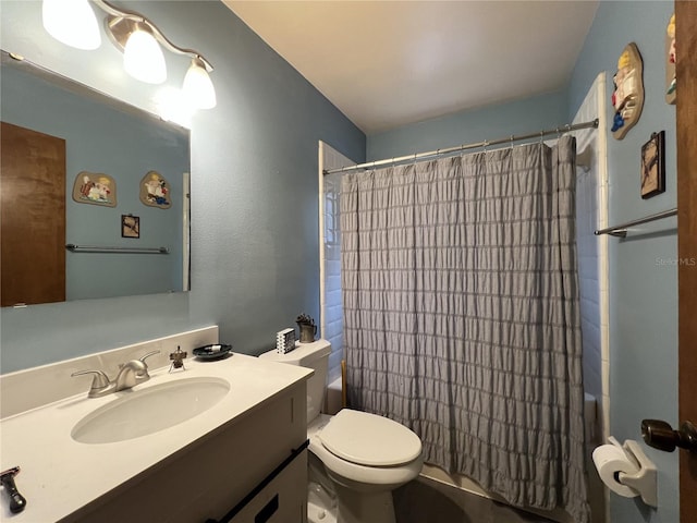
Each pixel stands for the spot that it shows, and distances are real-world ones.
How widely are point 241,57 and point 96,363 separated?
58.1 inches

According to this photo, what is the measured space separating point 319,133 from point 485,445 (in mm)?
2183

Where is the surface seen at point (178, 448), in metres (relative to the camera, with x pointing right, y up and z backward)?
(-0.35, -0.38, -0.56)

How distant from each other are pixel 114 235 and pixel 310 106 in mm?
1468

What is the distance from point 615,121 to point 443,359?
131cm

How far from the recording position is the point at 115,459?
0.53m

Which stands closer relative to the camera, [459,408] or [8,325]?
[8,325]

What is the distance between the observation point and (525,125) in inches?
79.8

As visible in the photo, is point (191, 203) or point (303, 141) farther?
point (303, 141)

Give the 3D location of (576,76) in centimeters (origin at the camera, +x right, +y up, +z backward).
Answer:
(137, 111, -164)

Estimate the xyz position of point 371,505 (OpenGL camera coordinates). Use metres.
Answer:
(0.10, -1.06, -1.18)

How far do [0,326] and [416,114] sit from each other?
253 cm

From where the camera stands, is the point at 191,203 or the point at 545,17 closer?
the point at 191,203

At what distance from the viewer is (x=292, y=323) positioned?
1686 mm

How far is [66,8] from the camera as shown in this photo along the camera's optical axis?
76 centimetres

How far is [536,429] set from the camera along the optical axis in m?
1.36

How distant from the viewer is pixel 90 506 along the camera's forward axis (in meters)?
0.43

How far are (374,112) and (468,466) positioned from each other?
8.20 feet

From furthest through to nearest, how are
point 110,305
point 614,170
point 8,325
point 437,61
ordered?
point 437,61
point 614,170
point 110,305
point 8,325

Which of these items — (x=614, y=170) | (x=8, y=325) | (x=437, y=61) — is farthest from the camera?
(x=437, y=61)

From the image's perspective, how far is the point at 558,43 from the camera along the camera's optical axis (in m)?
1.50

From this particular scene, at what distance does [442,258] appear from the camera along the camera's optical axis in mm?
1559

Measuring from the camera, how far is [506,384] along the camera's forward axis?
1.40 m
